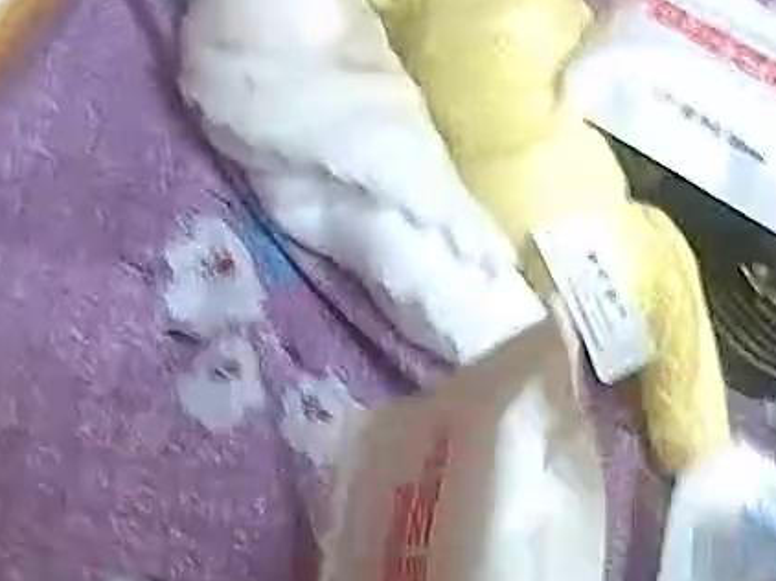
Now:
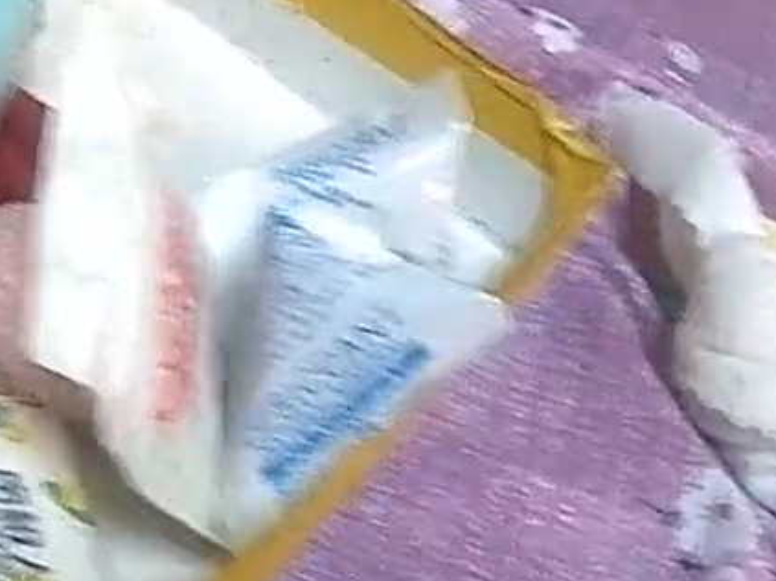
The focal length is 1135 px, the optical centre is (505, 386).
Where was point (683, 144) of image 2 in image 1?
out of view
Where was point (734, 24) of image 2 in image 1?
out of view
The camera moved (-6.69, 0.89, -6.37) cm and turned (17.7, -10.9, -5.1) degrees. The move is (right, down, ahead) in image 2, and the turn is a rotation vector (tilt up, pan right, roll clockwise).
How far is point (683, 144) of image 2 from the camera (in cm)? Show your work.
In image 1: out of view, so can't triangulate
Estimated depth ≈ 34.0 cm
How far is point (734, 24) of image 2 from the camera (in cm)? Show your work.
In image 1: out of view, so can't triangulate
Estimated depth ≈ 54.8 cm
